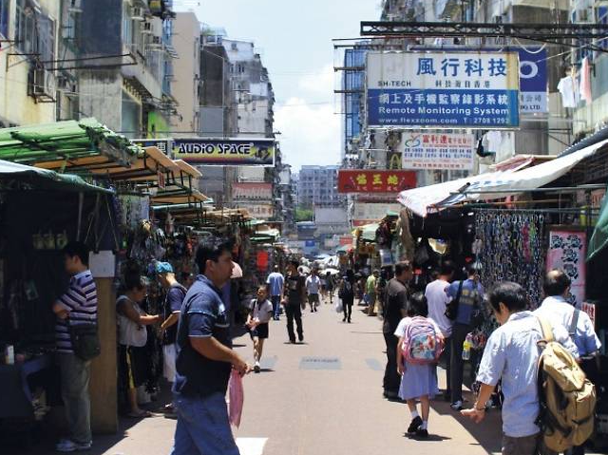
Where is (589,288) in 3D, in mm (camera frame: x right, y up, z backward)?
(2814, -599, -8899)

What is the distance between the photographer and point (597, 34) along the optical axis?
46.0 ft

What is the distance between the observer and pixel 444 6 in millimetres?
36344

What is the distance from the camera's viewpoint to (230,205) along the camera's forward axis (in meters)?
43.6

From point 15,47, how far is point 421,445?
14.2 metres

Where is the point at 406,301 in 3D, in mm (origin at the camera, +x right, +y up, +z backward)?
(1339, -971, -11845)

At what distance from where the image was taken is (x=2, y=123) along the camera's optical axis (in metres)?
18.5

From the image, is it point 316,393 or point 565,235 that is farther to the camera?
point 316,393

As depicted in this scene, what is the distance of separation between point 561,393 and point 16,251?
20.5 ft

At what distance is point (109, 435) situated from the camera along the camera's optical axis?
9.15m

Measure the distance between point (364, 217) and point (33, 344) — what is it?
101 feet

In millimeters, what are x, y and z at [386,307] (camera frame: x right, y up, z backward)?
(1099, -1067, -12082)

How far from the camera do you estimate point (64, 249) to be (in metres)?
8.90

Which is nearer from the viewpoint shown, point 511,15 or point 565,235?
point 565,235

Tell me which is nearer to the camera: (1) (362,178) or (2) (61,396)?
(2) (61,396)

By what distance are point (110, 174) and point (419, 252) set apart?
5894mm

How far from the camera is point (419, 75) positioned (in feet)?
55.2

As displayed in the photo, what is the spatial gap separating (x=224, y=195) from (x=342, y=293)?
26.8m

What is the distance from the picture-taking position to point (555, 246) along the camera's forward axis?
8.56 m

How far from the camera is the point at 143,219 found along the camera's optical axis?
12.0 m

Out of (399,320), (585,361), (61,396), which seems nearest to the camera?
(585,361)

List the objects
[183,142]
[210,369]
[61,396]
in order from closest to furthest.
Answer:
1. [210,369]
2. [61,396]
3. [183,142]

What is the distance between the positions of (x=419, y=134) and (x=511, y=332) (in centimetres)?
1782
